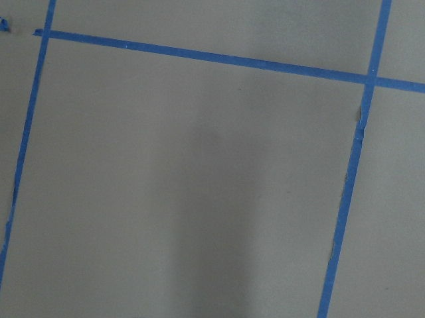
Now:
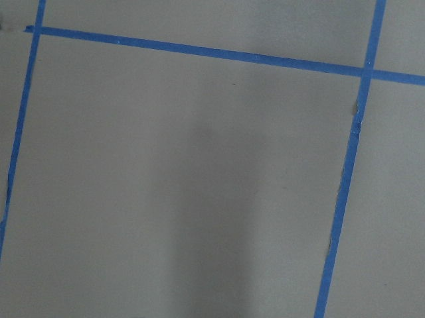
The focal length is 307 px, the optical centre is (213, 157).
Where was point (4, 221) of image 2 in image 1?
[10, 222]
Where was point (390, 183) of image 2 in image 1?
[393, 188]
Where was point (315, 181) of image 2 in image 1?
[319, 185]
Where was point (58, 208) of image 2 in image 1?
[63, 209]
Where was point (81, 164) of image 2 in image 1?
[87, 166]
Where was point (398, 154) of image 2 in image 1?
[400, 160]
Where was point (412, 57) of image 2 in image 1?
[415, 65]
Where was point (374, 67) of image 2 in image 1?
[378, 75]
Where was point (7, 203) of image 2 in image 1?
[13, 204]
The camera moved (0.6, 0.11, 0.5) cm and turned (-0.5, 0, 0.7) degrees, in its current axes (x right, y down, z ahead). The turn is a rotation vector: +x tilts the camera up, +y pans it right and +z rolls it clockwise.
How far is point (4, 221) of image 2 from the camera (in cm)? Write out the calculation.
In image 1: (10, 222)
Lens distortion: small
With the camera's turn undone = (10, 222) rotated by (0.5, 0, -0.7) degrees = (11, 222)
Parallax in x = 11 − 4 = 7 px, too small to triangulate
Depth by eye ≈ 38.9 cm
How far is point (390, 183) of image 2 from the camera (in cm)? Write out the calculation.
In image 1: (393, 188)
Lens distortion: small
With the camera's turn undone = (393, 188) rotated by (0.5, 0, -0.7) degrees = (393, 183)
Parallax in x = 393 − 390 = 3 px, too small to triangulate
Depth by eye ≈ 32.3 cm
